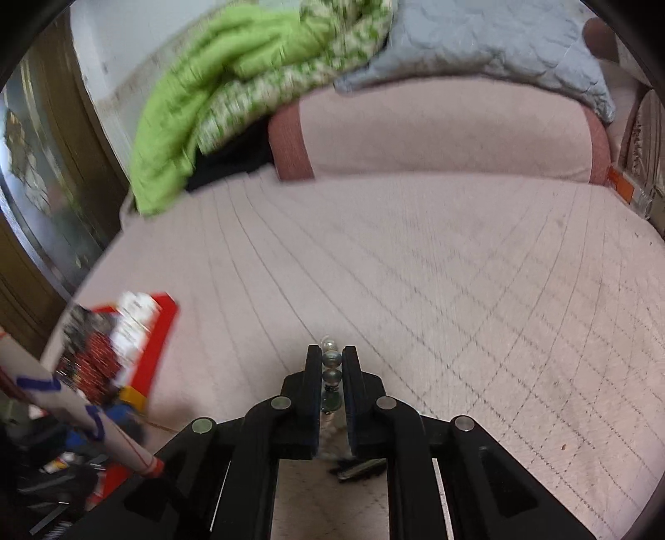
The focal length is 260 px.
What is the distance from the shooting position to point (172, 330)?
26.7 cm

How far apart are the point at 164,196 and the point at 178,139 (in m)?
0.15

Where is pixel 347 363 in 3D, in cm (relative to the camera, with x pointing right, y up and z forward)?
(0.8, -3.3, 10.6)

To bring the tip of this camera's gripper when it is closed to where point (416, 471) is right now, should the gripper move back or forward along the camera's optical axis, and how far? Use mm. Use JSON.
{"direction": "back", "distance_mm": 80}

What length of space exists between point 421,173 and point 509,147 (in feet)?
0.63

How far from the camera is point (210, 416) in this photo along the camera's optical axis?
185mm

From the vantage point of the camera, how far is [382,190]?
0.38 meters

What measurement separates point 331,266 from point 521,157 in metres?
0.43

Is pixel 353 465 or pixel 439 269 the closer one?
pixel 353 465

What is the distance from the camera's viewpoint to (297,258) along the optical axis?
304 mm

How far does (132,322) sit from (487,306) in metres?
0.39

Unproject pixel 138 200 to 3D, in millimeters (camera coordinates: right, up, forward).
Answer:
(-527, 239, 537)

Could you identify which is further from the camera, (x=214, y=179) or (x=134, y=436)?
(x=214, y=179)

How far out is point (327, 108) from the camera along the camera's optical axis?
402 millimetres

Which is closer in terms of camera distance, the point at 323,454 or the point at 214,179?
the point at 323,454

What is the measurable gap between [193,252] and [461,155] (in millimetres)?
502

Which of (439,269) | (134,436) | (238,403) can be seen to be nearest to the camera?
(134,436)

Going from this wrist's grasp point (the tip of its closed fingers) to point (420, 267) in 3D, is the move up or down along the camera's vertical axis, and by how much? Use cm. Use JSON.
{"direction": "up", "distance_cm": 5.6}

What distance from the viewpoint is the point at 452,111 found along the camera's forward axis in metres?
0.34

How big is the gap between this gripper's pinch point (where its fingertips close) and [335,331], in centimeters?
9.3

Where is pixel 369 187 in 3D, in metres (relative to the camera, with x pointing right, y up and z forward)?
(0.068, 0.163, 0.398)

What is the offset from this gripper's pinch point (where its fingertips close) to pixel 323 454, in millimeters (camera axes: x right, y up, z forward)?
(-5, -81, 22)

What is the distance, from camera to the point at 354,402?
82mm

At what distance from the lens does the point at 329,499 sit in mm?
127

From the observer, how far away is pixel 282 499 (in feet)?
0.43

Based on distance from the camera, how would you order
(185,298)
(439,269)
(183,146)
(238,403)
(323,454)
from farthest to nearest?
(183,146) → (185,298) → (439,269) → (238,403) → (323,454)
